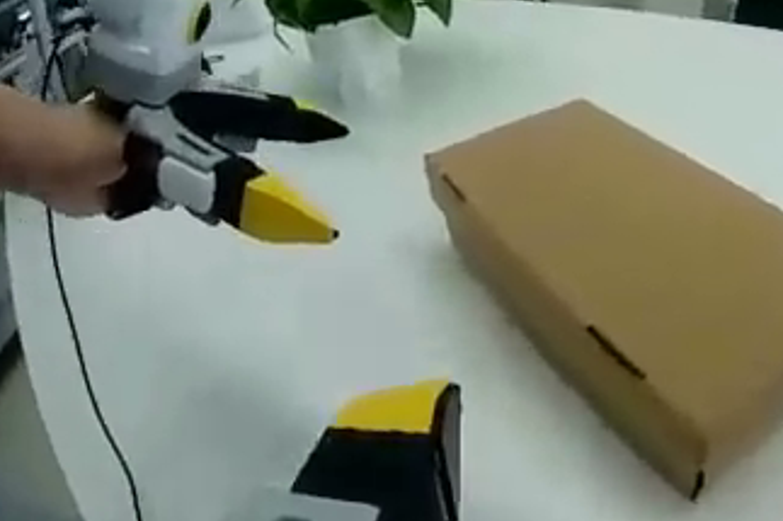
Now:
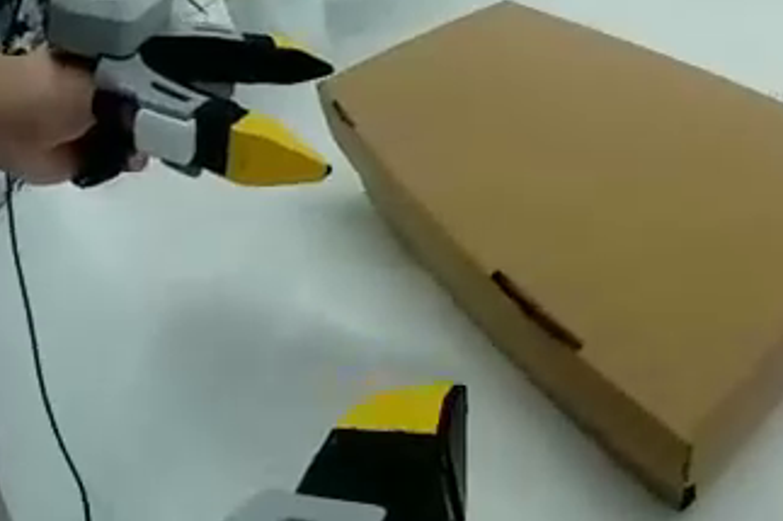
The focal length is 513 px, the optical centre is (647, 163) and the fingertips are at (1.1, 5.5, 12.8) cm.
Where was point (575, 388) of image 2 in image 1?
[606, 387]
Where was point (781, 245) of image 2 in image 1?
[772, 318]
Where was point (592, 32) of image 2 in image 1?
[645, 137]
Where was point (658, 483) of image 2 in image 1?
[674, 475]
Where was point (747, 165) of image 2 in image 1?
[759, 267]
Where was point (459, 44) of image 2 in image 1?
[543, 138]
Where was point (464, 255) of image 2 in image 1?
[544, 289]
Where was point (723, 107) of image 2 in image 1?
[739, 214]
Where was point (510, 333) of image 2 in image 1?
[562, 341]
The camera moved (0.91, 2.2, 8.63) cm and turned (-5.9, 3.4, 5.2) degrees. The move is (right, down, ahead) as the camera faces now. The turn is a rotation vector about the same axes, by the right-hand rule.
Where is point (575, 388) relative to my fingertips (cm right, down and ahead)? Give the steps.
In image 1: (606, 387)
Lens distortion: too large to triangulate
Depth by eye ≈ 15.1 cm
Right of the camera ≈ -2.3 cm
Down from the camera ≈ 7.2 cm
From the fingertips = (right, down, depth) − fingertips = (-2.3, 7.2, 15.1) − (1.1, 5.5, 12.8) = (-3.4, 1.7, 2.3) cm
Between the fingers? no
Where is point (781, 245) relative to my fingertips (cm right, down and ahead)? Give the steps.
In image 1: (772, 318)
Lens distortion: too large to triangulate
Depth by eye ≈ 15.7 cm
Right of the camera = (x − centre x) × depth ÷ focal length = (781 − 647) × 15.7 ÷ 513 = 4.1 cm
Down from the camera = (y − centre y) × depth ÷ focal length = (245 − 163) × 15.7 ÷ 513 = 2.5 cm
From the fingertips = (right, down, depth) − fingertips = (4.1, 2.5, 15.7) − (1.1, 5.5, 12.8) = (3.0, -3.0, 2.9) cm
Between the fingers? no
